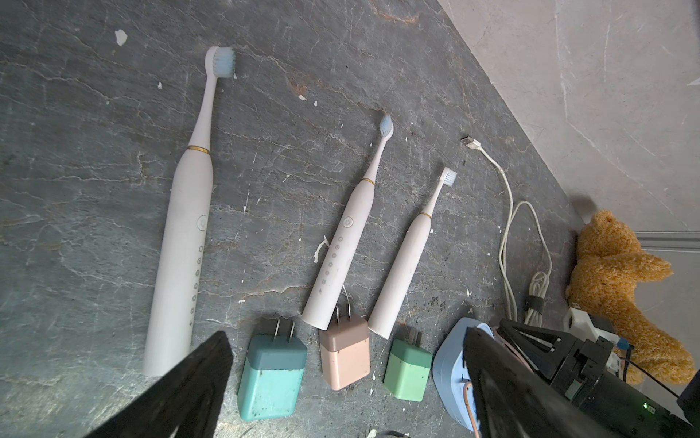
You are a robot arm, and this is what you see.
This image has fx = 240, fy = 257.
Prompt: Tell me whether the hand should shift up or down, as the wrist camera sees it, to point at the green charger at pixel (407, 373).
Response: down

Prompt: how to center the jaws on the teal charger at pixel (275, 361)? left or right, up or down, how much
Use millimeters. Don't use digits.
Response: fifty-five millimetres to the left and eighty-nine millimetres down

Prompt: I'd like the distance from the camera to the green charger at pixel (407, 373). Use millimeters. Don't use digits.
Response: two hundred forty-six millimetres

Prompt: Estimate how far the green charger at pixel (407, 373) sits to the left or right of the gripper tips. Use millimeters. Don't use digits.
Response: fifty-eight millimetres to the right

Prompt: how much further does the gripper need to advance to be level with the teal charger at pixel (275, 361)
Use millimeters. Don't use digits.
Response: fifty-three millimetres

